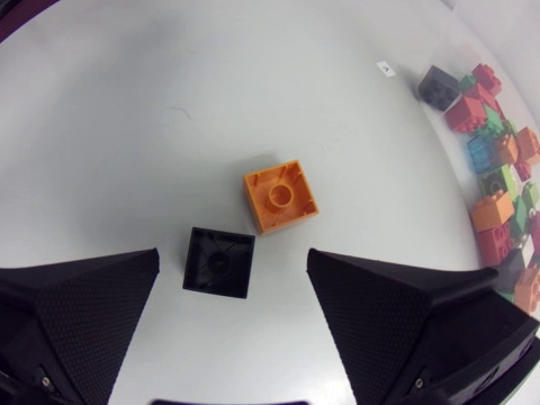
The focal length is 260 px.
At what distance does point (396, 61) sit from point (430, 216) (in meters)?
0.157

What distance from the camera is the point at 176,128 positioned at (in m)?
0.158

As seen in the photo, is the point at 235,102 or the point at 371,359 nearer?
the point at 371,359

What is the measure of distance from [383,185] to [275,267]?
0.094m

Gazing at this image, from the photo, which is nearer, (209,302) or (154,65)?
(209,302)

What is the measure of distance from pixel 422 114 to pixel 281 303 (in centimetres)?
19.7

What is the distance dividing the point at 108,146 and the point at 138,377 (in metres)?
0.156

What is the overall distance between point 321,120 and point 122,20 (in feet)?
0.752

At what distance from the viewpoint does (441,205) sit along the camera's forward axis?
172mm

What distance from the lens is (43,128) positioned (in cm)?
14.4

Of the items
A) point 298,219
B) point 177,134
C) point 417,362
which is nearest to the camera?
point 417,362

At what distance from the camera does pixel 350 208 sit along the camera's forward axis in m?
0.160

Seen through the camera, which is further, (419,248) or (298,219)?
(419,248)

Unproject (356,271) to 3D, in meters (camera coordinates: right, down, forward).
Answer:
(0.027, 0.021, 0.074)

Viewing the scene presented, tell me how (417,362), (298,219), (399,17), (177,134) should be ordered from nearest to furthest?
(417,362) < (298,219) < (177,134) < (399,17)

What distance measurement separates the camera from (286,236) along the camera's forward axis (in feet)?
0.492

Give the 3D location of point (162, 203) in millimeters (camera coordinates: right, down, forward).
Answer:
(-64, 1, 145)

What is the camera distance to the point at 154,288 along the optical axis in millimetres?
131

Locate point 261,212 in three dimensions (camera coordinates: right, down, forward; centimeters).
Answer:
(-0.5, 0.5, 13.9)

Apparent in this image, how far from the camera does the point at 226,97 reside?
0.556 feet

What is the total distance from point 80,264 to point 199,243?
0.070 m

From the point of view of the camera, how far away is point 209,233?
0.405 feet

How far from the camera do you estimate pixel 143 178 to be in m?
0.147
